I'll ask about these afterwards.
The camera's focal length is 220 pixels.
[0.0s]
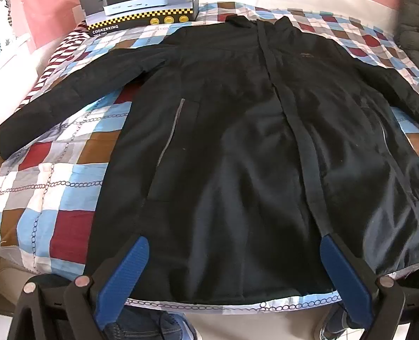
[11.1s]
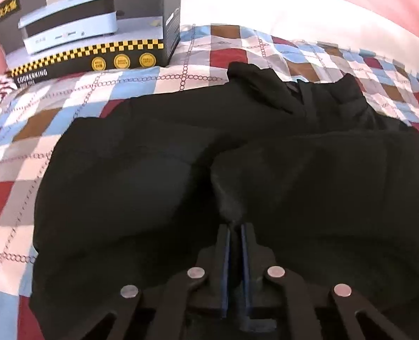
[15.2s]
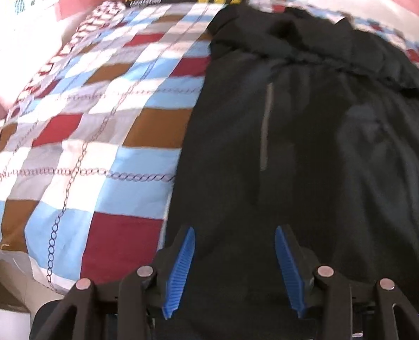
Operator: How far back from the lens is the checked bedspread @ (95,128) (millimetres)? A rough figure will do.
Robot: approx. 244 mm
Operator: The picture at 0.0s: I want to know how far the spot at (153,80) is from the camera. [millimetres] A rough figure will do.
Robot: approx. 356 mm
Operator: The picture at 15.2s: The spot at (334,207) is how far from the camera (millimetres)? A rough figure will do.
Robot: approx. 147 mm
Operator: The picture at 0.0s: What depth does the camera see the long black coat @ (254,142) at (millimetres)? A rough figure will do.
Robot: approx. 253 mm
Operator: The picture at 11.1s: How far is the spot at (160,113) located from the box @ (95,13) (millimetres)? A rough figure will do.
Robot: approx. 272 mm
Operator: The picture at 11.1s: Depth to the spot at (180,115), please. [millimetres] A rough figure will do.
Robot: approx. 210 mm
